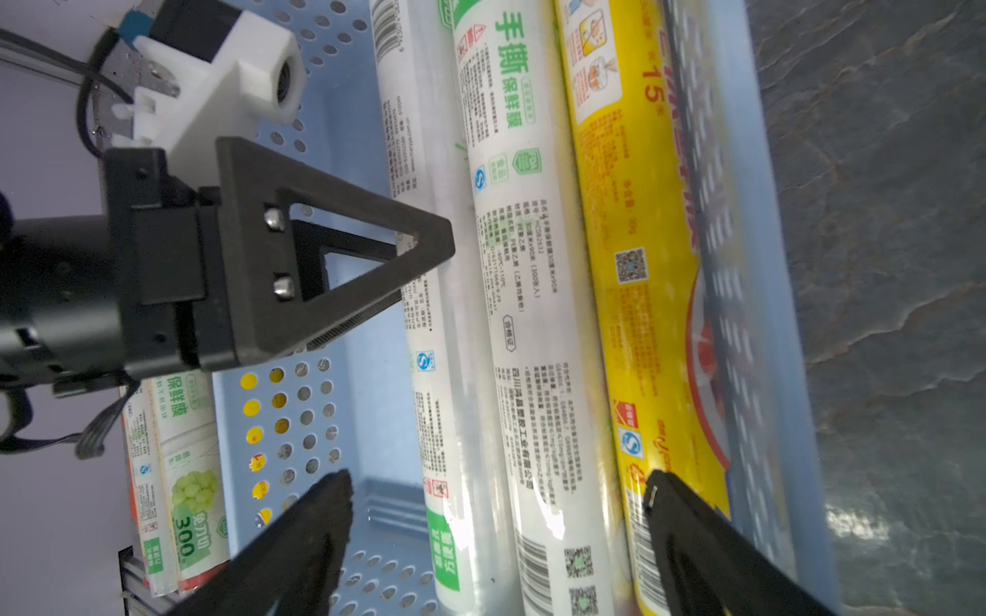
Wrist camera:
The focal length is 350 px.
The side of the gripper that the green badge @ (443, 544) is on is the left.
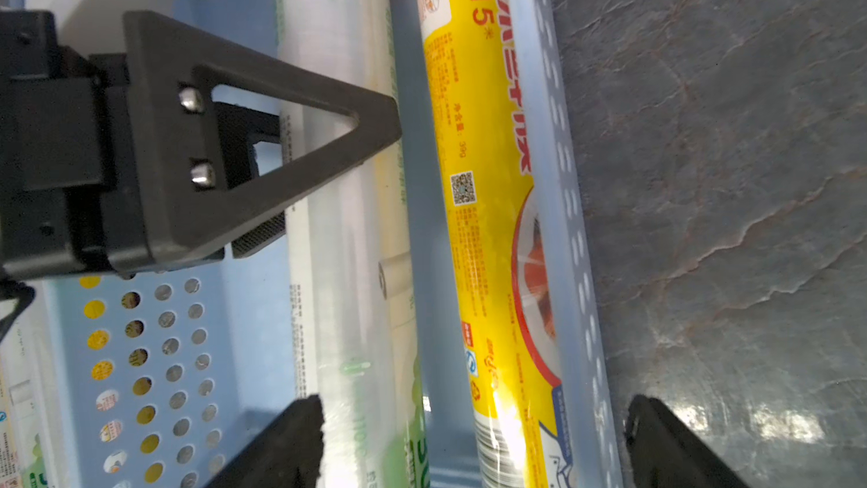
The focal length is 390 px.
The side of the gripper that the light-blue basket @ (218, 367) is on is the left.
